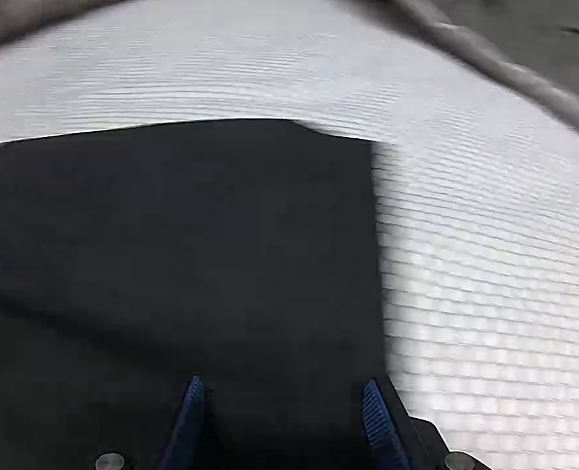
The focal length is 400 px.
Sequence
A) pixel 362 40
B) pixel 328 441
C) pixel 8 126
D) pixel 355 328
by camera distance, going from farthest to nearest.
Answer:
pixel 362 40, pixel 8 126, pixel 355 328, pixel 328 441

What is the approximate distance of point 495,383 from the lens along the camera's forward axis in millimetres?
138

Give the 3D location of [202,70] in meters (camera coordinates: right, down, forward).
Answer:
(-0.072, -0.142, 0.319)

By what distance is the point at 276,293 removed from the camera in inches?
6.44

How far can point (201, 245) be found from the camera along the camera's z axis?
7.01 inches

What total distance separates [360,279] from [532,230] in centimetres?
12.0

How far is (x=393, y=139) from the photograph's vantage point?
256 millimetres

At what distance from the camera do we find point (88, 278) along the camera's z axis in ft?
0.528

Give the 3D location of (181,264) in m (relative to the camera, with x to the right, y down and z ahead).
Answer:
(-0.047, 0.012, 0.170)

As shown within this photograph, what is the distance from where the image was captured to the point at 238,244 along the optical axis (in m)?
0.180

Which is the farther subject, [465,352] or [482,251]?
[482,251]

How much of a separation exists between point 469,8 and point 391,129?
0.977ft

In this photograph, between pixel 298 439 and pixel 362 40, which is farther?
pixel 362 40

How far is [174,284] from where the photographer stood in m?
0.163

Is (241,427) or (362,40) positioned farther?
(362,40)

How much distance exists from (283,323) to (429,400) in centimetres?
6.4

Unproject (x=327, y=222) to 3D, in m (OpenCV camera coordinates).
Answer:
(0.018, -0.006, 0.194)

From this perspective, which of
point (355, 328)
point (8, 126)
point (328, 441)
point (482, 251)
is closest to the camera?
point (328, 441)

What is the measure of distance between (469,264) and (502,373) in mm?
58

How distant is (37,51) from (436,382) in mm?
522

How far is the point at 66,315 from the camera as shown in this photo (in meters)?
0.148

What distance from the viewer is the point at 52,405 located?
121mm

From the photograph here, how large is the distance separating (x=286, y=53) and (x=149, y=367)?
318 mm
